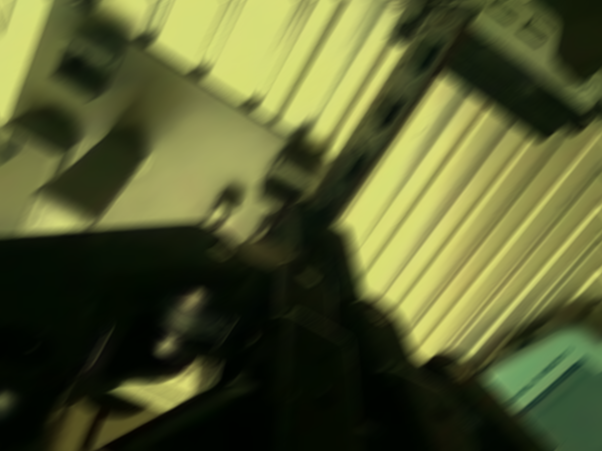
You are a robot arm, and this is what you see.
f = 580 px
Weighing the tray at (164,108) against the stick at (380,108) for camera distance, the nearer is the stick.
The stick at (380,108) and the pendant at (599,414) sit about 42.9 centimeters from each other.
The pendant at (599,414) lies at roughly 47.0 centimeters from the camera.
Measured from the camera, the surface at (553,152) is 41.6 centimeters away.
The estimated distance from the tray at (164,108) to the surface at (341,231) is 27.2 centimeters.
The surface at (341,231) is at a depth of 15.3 centimeters.
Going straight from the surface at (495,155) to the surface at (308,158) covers 13.4 centimeters.
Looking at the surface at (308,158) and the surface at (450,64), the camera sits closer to the surface at (450,64).
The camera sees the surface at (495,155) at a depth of 41.6 centimeters.
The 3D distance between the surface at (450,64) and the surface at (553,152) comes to 19.7 centimeters.
